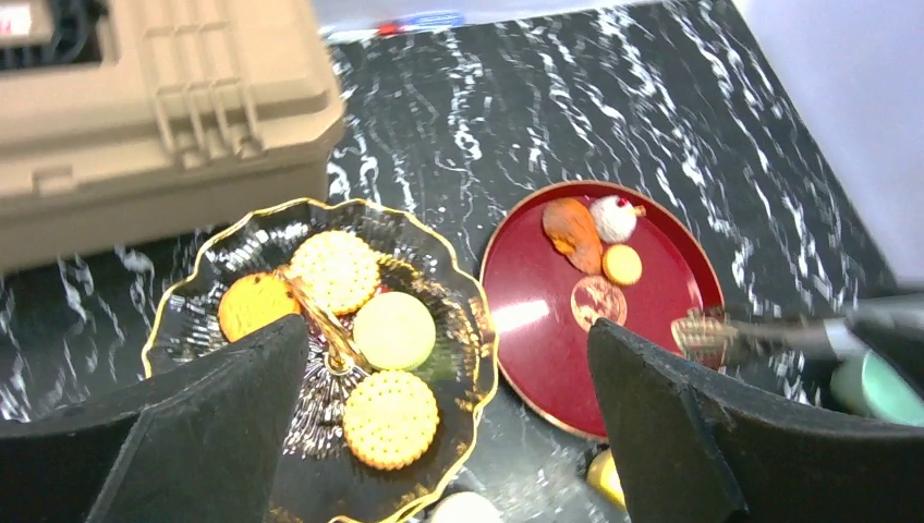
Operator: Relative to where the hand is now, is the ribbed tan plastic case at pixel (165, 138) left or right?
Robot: left
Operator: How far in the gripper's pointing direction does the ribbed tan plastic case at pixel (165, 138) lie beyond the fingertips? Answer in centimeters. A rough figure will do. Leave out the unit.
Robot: 18
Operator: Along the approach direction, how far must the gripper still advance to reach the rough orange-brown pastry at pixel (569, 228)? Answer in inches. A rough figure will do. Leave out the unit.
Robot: 12
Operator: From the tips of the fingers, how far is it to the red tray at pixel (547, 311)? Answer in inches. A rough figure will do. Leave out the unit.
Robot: 16
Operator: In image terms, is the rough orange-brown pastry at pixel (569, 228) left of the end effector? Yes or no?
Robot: no
